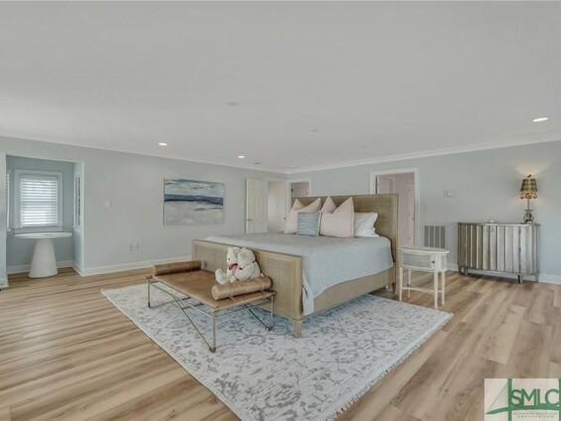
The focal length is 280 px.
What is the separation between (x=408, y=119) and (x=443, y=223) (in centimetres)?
269

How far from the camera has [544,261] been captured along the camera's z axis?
4.48 metres

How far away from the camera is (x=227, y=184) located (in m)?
6.68

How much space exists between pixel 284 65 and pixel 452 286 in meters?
3.94

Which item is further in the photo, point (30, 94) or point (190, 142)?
point (190, 142)

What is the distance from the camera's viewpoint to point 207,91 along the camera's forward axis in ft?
8.71

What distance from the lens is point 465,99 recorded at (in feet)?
9.61

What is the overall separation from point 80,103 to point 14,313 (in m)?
2.36

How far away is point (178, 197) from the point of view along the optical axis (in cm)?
583

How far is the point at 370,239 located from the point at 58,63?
11.6 ft

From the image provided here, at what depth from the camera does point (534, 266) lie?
4415mm

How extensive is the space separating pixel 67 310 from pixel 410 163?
5.98 m

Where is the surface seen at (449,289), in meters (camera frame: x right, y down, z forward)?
(2.40, 1.11, 4.12)

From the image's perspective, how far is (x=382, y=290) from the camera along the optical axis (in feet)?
13.4

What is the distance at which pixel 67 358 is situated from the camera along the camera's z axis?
6.81 ft

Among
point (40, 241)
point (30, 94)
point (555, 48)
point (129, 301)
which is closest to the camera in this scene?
point (555, 48)

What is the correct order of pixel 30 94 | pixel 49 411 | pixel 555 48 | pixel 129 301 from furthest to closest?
pixel 129 301, pixel 30 94, pixel 555 48, pixel 49 411

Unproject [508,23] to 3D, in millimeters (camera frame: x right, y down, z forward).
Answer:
(1370, -1130, 1763)

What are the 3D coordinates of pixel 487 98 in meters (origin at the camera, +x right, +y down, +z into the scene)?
(2.06, -1.12, 2.91)

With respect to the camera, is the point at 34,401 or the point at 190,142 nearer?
the point at 34,401

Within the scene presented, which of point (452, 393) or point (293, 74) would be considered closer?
point (452, 393)

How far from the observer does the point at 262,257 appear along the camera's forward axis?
281cm

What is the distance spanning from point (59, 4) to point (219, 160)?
16.0 feet
